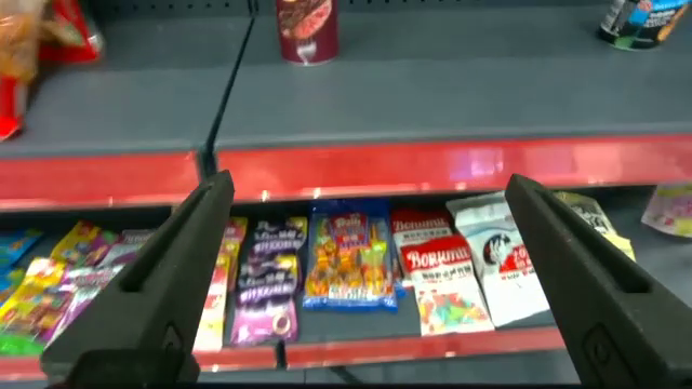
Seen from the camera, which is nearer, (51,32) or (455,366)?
(51,32)

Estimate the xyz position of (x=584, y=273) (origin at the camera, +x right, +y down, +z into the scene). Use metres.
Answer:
(0.057, 0.017, 0.085)

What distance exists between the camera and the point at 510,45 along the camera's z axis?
401mm

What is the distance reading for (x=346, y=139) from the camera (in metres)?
0.28

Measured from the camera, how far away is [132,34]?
1.452ft

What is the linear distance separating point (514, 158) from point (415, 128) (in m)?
0.08

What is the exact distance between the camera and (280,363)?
1.937ft

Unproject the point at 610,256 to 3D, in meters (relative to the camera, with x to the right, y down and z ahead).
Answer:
(0.066, 0.014, 0.087)

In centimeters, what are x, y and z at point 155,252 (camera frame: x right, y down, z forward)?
(-4.8, 1.3, 8.8)

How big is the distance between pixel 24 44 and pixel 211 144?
8.73 inches

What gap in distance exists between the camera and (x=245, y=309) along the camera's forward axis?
600mm

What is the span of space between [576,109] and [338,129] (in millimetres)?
212

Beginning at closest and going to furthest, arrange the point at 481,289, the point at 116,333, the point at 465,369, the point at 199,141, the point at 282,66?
the point at 116,333 → the point at 199,141 → the point at 282,66 → the point at 481,289 → the point at 465,369

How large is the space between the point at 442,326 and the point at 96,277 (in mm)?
617

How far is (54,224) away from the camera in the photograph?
77.0cm

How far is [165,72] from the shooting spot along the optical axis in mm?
368

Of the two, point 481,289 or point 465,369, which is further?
point 465,369

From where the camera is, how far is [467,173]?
29.2 centimetres

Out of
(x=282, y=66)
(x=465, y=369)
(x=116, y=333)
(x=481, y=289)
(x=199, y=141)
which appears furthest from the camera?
(x=465, y=369)

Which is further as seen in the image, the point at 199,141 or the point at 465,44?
the point at 465,44

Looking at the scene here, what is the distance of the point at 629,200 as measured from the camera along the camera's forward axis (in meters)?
0.78

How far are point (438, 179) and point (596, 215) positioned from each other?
0.62 meters
